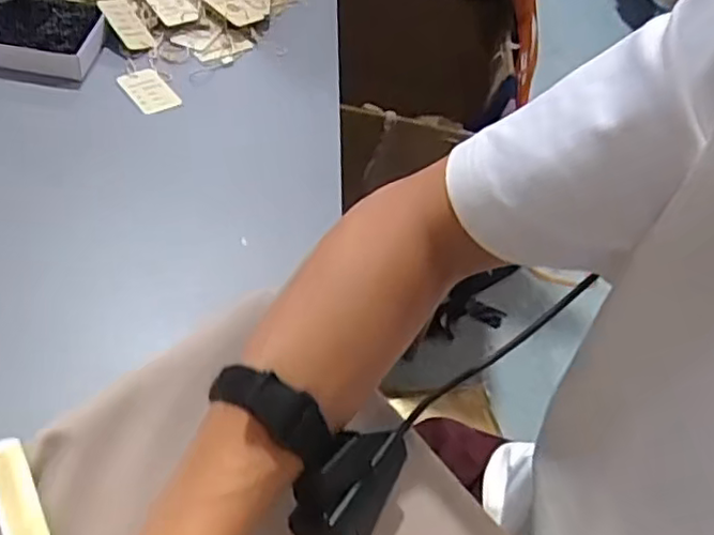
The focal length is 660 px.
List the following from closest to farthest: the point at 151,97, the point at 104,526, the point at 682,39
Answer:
the point at 682,39 → the point at 104,526 → the point at 151,97

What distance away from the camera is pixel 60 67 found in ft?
1.908

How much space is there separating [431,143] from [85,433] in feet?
2.335

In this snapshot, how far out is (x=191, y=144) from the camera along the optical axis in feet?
2.128

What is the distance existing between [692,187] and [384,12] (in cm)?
116.6

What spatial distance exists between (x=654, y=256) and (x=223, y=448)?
8.06 inches

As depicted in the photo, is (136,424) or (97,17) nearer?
(136,424)

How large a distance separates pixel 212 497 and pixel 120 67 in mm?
471

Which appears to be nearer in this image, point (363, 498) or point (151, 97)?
point (363, 498)

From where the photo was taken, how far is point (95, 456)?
33.5 centimetres

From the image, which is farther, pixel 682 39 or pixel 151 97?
pixel 151 97

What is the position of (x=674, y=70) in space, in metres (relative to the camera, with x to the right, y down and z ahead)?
(0.119, -0.077, 0.283)

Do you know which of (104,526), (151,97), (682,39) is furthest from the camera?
(151,97)

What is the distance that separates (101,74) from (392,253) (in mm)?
409

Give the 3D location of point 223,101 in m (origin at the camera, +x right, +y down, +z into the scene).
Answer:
(-0.138, -0.167, 0.649)

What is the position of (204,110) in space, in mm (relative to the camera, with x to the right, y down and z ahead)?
(-154, -156, 637)

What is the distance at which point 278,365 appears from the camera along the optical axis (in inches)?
13.00

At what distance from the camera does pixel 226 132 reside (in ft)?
2.203

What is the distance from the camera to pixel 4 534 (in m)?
0.295

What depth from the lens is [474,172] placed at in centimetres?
33.4

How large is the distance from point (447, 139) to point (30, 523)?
0.774 m

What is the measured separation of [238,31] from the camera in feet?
2.253

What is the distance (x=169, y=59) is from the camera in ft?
2.121
